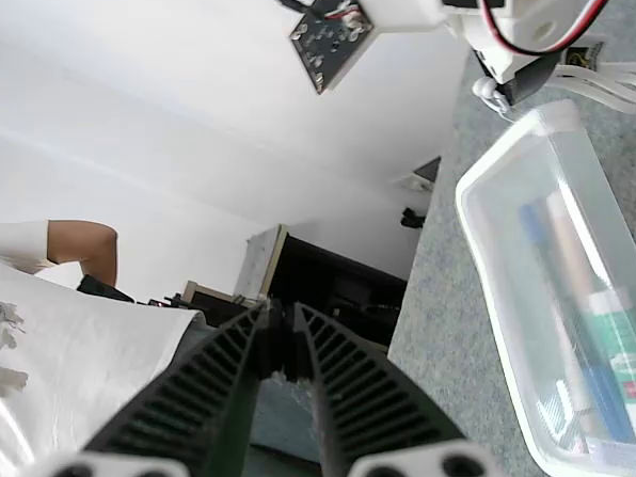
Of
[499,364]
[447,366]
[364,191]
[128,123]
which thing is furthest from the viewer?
[364,191]

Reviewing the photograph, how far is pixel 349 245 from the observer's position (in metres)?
1.915

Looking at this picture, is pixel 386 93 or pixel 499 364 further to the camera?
pixel 386 93

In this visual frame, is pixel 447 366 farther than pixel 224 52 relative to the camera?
No

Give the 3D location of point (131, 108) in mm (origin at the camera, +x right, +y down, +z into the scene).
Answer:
(-572, -400, 1478)

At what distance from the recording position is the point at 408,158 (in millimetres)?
1541

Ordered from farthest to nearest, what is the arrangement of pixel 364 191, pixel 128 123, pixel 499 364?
pixel 364 191
pixel 128 123
pixel 499 364

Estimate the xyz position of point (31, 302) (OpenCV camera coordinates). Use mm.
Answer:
(-479, 107, 803)

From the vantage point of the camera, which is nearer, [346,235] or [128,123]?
[128,123]

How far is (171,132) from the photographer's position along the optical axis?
1.549 m

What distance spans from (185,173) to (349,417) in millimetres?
1642

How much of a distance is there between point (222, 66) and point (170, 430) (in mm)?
1320

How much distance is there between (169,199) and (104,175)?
0.731ft

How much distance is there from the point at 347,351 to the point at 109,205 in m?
1.723

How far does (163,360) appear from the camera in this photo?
819mm

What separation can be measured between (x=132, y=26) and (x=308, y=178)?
28.50 inches

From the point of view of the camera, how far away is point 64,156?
5.168ft

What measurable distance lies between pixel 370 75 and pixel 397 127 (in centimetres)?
22.7

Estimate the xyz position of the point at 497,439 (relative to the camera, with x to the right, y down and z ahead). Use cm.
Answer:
(14.0, 15.6, 38.5)

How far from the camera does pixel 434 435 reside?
0.282ft

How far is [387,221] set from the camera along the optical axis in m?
1.839

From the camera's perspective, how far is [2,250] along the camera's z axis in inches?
33.06

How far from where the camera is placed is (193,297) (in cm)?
110.2
